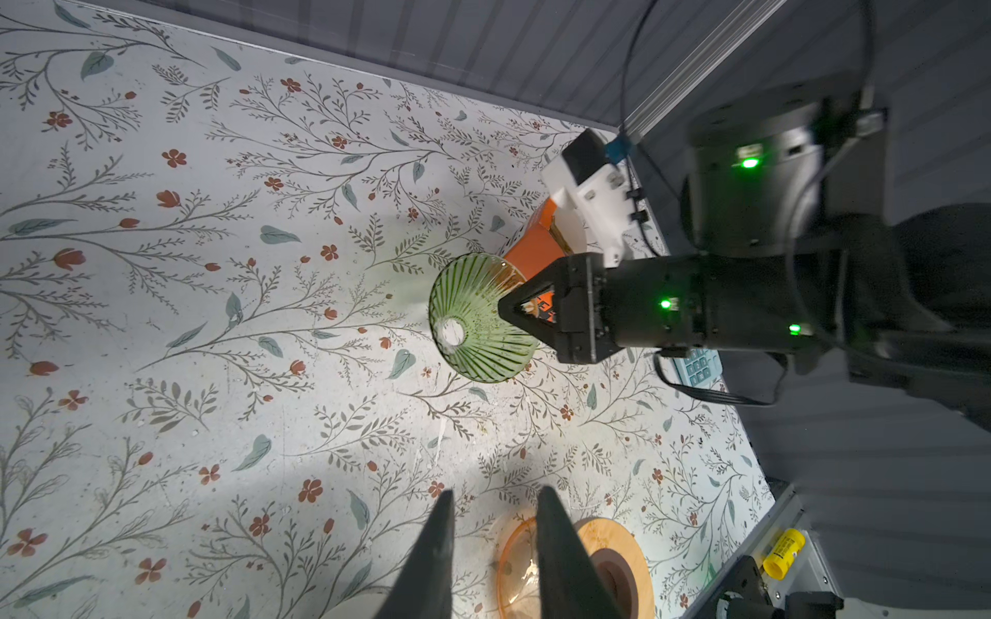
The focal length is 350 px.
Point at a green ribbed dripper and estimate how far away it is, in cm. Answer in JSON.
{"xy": [476, 287], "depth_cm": 29.5}
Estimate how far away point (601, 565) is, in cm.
27.5
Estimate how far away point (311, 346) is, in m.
0.31
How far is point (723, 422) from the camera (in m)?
0.58
